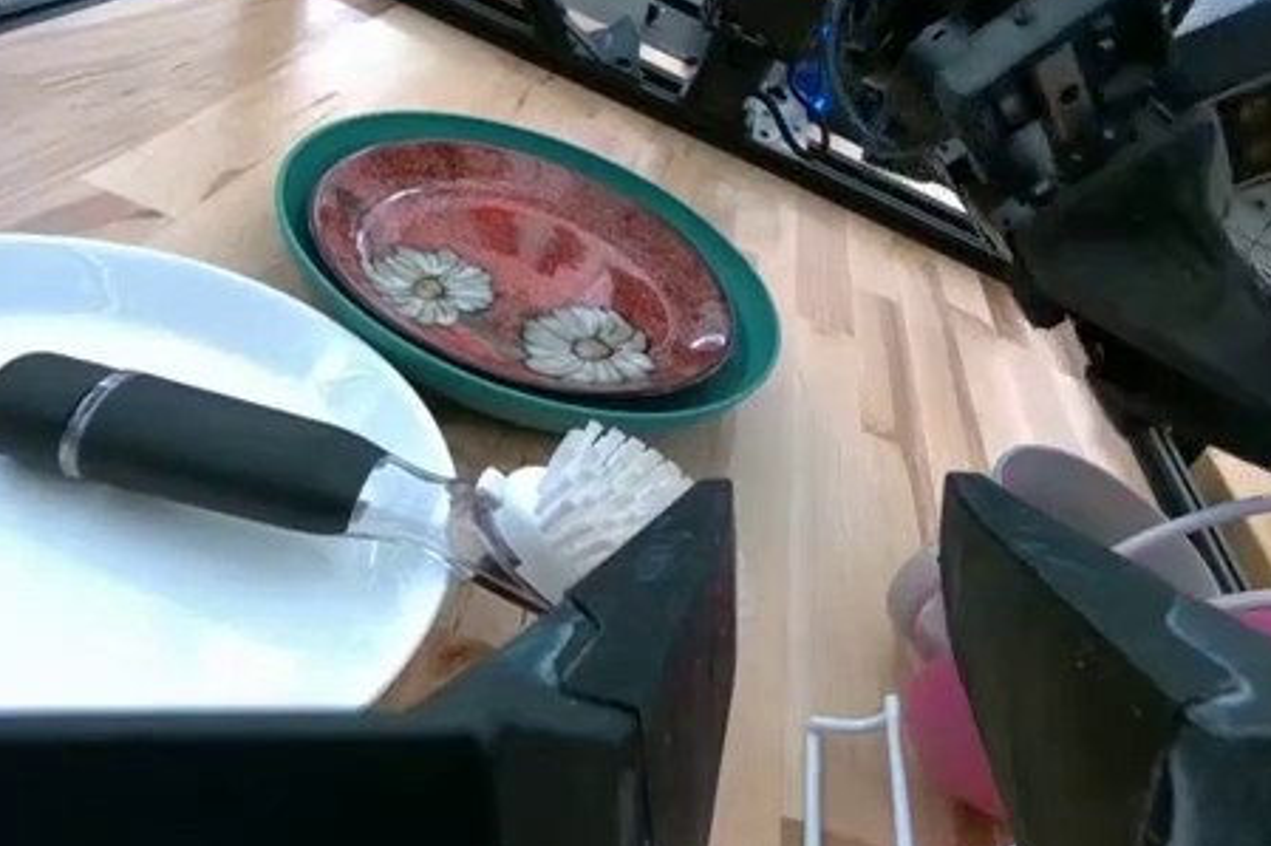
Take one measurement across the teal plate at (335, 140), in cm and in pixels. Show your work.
Physical span ≈ 24.5 cm
Edge pixels: (281, 173), (762, 379)
Span in the image = sqrt((762 - 281)^2 + (379 - 173)^2) = 523 px
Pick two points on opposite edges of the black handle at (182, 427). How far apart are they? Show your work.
Physical span ≈ 3.4 cm
Edge pixels: (166, 496), (192, 389)
Span in the image = sqrt((192 - 166)^2 + (496 - 389)^2) = 110 px
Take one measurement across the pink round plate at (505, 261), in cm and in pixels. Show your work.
Physical span ≈ 20.8 cm
Edge pixels: (319, 193), (727, 346)
Span in the image = sqrt((727 - 319)^2 + (346 - 193)^2) = 436 px
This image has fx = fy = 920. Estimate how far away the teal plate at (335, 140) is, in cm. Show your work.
Depth = focal length * physical span / span in the image = 920 * 24.5 / 523 = 43.1 cm
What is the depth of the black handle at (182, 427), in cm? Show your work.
Depth = focal length * physical span / span in the image = 920 * 3.4 / 110 = 28.4 cm
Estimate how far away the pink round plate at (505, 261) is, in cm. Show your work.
Depth = focal length * physical span / span in the image = 920 * 20.8 / 436 = 43.9 cm
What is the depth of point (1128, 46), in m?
0.233
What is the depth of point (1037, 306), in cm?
27.0
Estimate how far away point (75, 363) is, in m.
0.284
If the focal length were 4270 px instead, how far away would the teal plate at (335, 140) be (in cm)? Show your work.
Depth = focal length * physical span / span in the image = 4270 * 24.5 / 523 = 200.0 cm
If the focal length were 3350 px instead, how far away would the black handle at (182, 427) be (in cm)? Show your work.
Depth = focal length * physical span / span in the image = 3350 * 3.4 / 110 = 103.5 cm
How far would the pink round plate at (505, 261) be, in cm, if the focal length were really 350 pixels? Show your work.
Depth = focal length * physical span / span in the image = 350 * 20.8 / 436 = 16.7 cm
